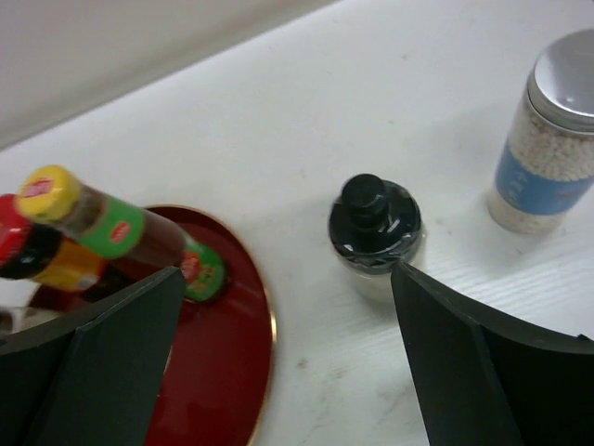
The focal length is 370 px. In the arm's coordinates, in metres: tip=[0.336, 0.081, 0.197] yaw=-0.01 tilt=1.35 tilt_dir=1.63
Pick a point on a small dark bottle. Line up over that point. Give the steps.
Small dark bottle: at (376, 223)
Going straight down, the gripper lands at: (361, 341)
Offset right in the picture ≈ 0.034 m
Offset up in the picture ≈ 0.043 m
Picture right, in the arm's axes = (cos(yaw), sin(yaw)) = (cos(-0.01), sin(-0.01)) = (1.000, -0.010)
Picture up, in the arm's axes = (-sin(yaw), cos(yaw)) = (0.010, 1.000)
Move = offset right × picture right + offset up × picture up = 0.034 × (1.000, -0.010) + 0.043 × (0.010, 1.000) = (0.034, 0.043) m
Target = tip + move = (0.336, 0.081) + (0.034, 0.043) = (0.370, 0.124) m
Distance to move = √(0.034² + 0.043²) = 0.055 m
Lined up already (within 0.02 m)? 0.055 ≥ 0.02, so no
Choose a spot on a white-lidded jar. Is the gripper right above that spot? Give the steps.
White-lidded jar: at (545, 171)
Going straight down, the gripper lands at: (361, 341)
Offset right in the picture ≈ 0.134 m
Offset up in the picture ≈ 0.074 m
Picture right, in the arm's axes = (cos(yaw), sin(yaw)) = (cos(-0.01), sin(-0.01)) = (1.000, -0.010)
Picture up, in the arm's axes = (-sin(yaw), cos(yaw)) = (0.010, 1.000)
Move = offset right × picture right + offset up × picture up = 0.134 × (1.000, -0.010) + 0.074 × (0.010, 1.000) = (0.135, 0.073) m
Target = tip + move = (0.336, 0.081) + (0.135, 0.073) = (0.471, 0.154) m
Distance to move = √(0.135² + 0.073²) = 0.153 m
Lined up (within 0.02 m)? 0.153 ≥ 0.02, so no
